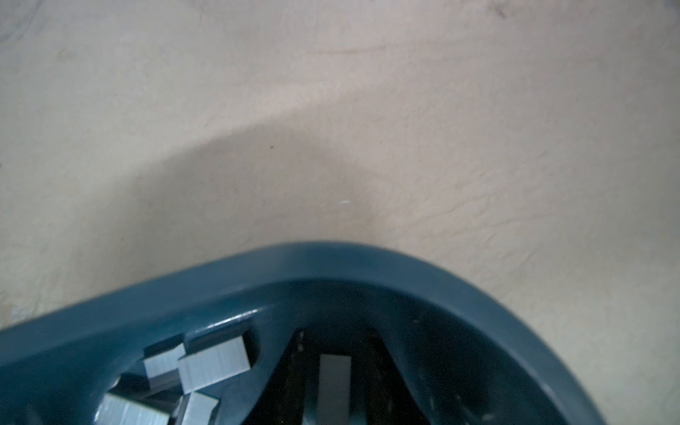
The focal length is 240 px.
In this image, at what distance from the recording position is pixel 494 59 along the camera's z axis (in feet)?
0.376

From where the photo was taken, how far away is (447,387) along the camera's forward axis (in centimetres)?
8.9

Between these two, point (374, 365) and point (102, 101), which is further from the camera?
point (102, 101)

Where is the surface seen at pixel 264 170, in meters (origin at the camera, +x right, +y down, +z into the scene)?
(-0.033, -0.017, 0.110)

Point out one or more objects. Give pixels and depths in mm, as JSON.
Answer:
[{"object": "dark blue tray", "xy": [331, 258], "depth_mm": 41}, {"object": "staples", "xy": [213, 364], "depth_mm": 94}]

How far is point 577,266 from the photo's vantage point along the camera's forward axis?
0.339ft

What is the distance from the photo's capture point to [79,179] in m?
0.111

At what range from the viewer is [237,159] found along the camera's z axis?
0.364 ft

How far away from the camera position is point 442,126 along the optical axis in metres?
0.111

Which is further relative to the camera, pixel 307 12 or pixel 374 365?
pixel 307 12

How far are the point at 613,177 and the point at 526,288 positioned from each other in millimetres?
62

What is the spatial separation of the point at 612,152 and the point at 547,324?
0.079 metres

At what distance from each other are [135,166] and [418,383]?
0.152 meters

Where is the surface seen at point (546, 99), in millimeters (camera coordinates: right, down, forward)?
(98, -48, 112)

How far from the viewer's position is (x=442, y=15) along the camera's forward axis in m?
0.118

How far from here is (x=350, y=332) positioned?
0.322 feet

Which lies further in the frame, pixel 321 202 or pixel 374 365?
pixel 321 202

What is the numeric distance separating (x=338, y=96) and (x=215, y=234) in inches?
3.24
